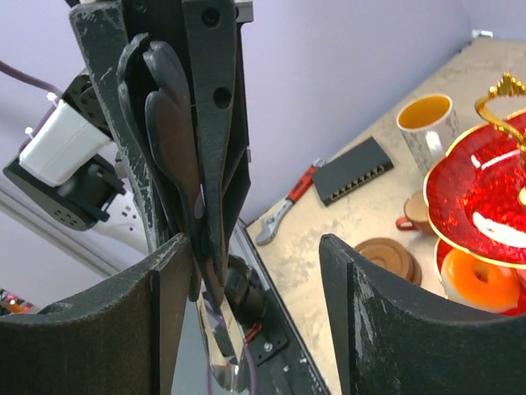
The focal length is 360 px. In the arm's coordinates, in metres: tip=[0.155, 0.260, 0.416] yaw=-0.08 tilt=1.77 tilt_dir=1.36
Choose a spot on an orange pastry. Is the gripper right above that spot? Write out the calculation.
Orange pastry: at (479, 280)
Where the gripper would land: below the image
Gap right in the image ≈ 0.084 m
Gap up in the image ≈ 0.108 m
Image right, in the arm's axes = (cos(yaw), sin(yaw)) = (cos(-0.08), sin(-0.08)) = (0.997, -0.080)
Image up, in the arm's axes = (-sin(yaw), cos(yaw)) = (0.080, 0.997)
Move = gap right · image right + gap up · image up = 0.084 · (0.997, -0.080) + 0.108 · (0.080, 0.997) = (0.092, 0.101) m
Goal = tip + move = (0.155, 0.260) + (0.092, 0.101) = (0.247, 0.361) m
Length of the move = √(0.092² + 0.101²) = 0.137 m
Lined up (within 0.02 m)? 0.137 ≥ 0.02, so no
